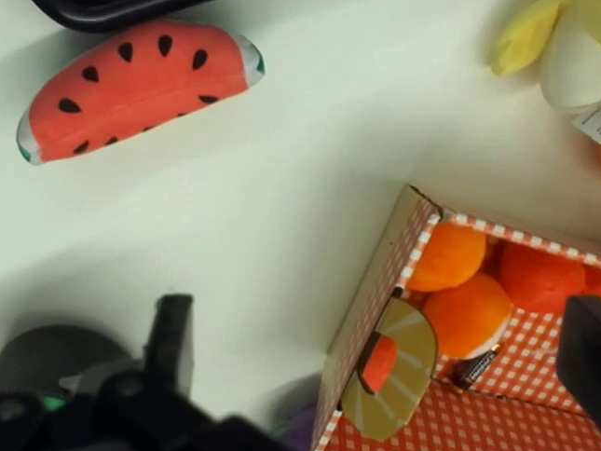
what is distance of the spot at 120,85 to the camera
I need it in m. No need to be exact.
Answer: Its depth is about 0.35 m.
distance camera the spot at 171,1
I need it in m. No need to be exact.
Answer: Estimated at 0.36 m.
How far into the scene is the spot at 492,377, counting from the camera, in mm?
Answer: The depth is 504 mm.
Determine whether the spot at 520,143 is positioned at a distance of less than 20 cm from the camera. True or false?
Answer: False.
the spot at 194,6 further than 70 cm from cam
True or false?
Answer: False.
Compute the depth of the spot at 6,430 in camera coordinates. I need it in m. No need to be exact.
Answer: That's 0.10 m.
